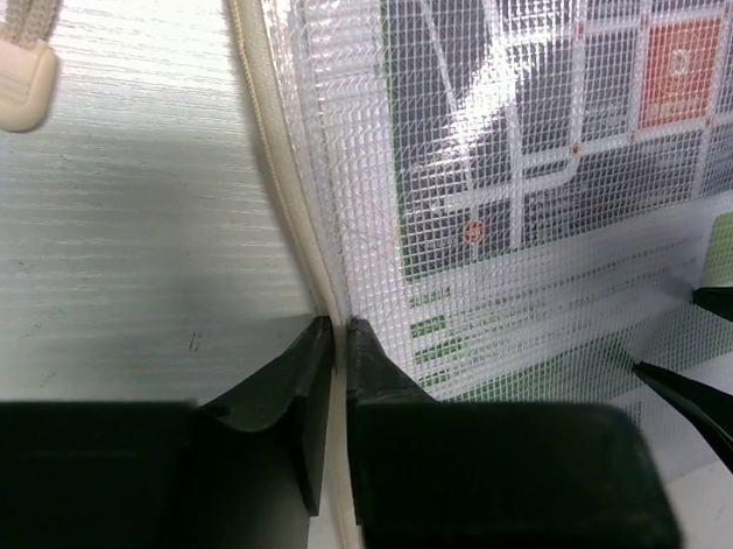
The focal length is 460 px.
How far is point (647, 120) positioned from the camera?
0.543 ft

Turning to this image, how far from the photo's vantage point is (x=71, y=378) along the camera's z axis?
126mm

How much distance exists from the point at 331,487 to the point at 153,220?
113 mm

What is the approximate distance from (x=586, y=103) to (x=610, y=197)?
3.7 cm

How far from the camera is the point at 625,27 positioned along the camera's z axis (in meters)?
0.150

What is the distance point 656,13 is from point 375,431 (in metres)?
0.179

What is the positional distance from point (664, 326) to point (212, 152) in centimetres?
20.5

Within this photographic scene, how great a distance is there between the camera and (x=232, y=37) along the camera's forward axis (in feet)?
0.370

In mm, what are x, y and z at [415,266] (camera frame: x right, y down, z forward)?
(16, -3, 149)

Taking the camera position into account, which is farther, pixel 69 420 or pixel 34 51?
pixel 34 51

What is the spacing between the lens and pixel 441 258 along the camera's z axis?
152 millimetres

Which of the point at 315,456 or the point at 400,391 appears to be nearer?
the point at 400,391

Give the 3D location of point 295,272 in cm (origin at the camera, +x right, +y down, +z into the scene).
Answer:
(-2.2, -0.1, 13.9)

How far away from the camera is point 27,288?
4.49 inches

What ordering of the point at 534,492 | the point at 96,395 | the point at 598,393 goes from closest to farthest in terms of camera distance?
the point at 534,492 → the point at 96,395 → the point at 598,393

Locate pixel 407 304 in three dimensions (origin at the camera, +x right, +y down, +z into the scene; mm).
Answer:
(13, 10, 152)

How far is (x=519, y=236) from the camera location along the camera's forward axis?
0.160 meters

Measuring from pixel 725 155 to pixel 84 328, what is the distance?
0.788 ft

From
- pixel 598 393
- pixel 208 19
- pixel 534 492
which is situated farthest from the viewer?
pixel 598 393

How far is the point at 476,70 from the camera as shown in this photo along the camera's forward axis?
0.445 feet

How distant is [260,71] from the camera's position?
0.375 feet

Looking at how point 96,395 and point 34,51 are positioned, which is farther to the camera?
point 96,395
